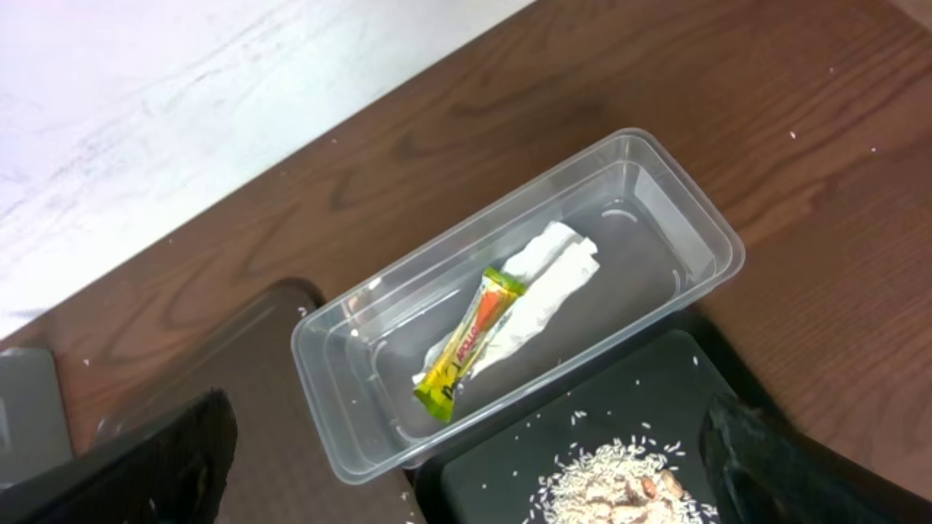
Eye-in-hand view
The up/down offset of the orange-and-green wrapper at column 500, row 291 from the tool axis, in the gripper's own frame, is 13.1 centimetres down.
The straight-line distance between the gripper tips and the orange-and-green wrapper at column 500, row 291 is 33.0 centimetres.
